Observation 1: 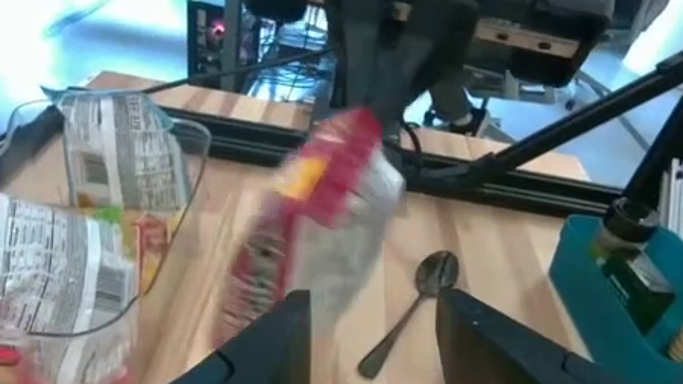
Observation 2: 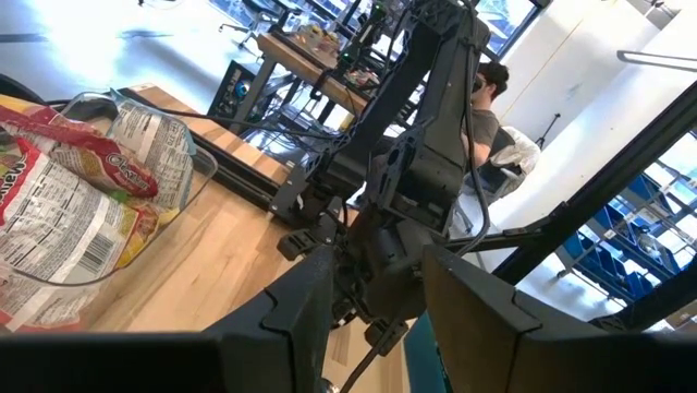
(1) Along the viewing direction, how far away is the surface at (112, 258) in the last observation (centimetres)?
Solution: The estimated depth of the surface at (112, 258) in the last observation from the camera is 31.0 centimeters.
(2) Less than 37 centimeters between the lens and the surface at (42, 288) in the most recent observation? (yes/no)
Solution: Yes.
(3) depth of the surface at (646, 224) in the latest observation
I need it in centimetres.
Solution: The photo places the surface at (646, 224) in the latest observation at a depth of 383.6 centimeters.
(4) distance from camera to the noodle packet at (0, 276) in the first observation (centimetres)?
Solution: The distance between the lens and the noodle packet at (0, 276) in the first observation is 27.5 centimeters.
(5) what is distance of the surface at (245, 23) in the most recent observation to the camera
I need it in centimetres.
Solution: By my estimate, the surface at (245, 23) in the most recent observation is 450.9 centimeters from the camera.
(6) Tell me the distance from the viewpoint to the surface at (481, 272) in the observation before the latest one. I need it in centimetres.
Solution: The photo places the surface at (481, 272) in the observation before the latest one at a depth of 51.7 centimeters.
